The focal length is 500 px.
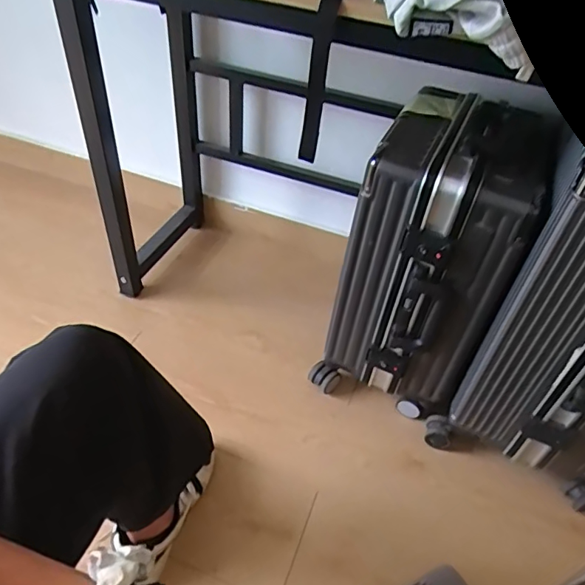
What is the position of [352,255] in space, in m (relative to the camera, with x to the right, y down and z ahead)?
(0.099, -0.062, 0.830)

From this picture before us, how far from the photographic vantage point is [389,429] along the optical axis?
1006 mm

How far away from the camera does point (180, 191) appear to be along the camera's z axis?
50.77 inches

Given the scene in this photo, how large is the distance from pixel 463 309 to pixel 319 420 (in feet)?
1.247

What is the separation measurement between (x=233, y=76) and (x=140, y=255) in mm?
451

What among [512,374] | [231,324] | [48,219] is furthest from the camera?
[48,219]

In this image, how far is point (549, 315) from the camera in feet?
2.318

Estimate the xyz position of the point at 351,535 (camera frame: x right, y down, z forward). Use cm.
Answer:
(10.2, 42.1, 87.2)

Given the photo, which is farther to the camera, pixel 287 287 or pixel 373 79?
pixel 287 287

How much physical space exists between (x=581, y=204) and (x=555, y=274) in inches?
4.21

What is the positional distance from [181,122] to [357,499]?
2.987ft

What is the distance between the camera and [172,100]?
3.760 feet

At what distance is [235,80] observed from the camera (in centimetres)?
103.9

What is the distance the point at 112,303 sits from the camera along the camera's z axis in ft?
3.752

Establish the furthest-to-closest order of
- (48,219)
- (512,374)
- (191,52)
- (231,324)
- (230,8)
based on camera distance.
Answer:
(48,219), (231,324), (191,52), (512,374), (230,8)

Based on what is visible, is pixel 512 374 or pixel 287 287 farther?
pixel 287 287

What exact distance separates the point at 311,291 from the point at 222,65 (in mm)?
602

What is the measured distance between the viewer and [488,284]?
75.1 cm

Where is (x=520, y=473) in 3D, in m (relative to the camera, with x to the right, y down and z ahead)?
(0.422, 0.335, 0.932)

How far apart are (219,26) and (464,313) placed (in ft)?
2.306

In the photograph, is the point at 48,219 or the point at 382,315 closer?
the point at 382,315

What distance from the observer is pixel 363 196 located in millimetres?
747

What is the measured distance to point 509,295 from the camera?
744mm
